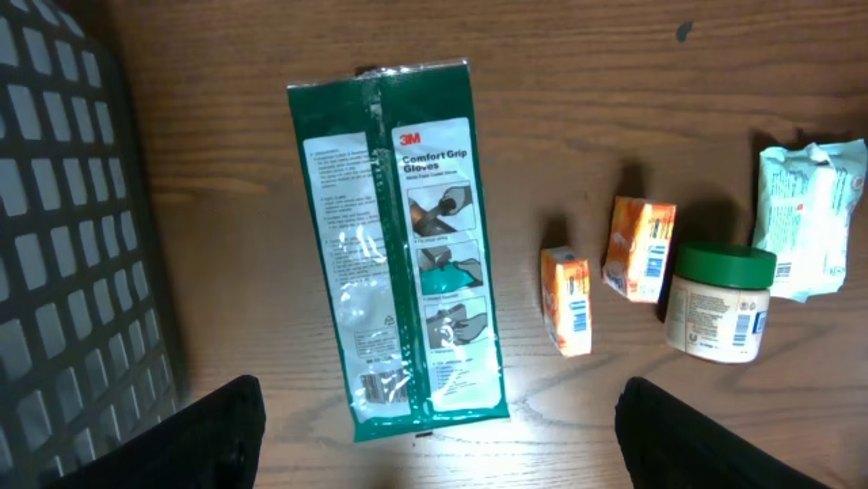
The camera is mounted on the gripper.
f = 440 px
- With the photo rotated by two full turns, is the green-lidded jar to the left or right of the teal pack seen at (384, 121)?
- Right.
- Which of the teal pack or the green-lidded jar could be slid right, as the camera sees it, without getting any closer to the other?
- The green-lidded jar.
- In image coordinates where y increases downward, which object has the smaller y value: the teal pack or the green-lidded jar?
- The teal pack.
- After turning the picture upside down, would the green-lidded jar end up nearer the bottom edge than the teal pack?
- No.
